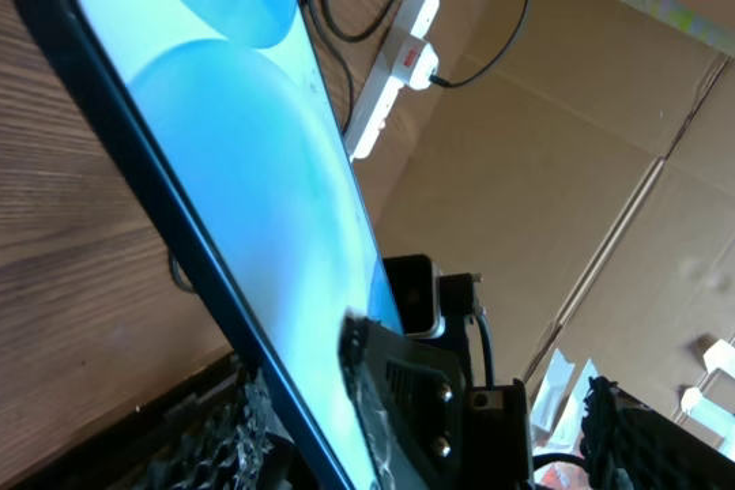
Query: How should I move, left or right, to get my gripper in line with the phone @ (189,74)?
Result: Left
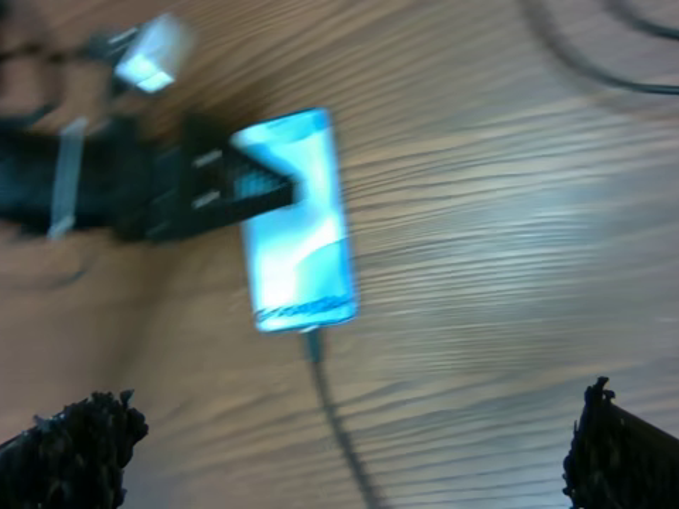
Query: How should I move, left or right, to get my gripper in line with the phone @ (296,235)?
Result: Left
